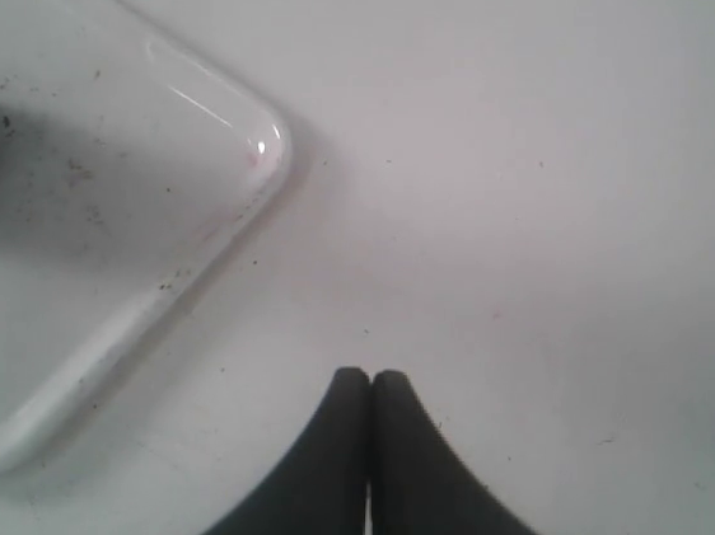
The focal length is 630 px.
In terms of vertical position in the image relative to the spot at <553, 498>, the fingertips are further up.
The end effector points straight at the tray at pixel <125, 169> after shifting 104mm left and 11mm up.
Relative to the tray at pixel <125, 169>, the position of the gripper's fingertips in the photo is lower.
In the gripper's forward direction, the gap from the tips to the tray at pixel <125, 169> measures 169mm.
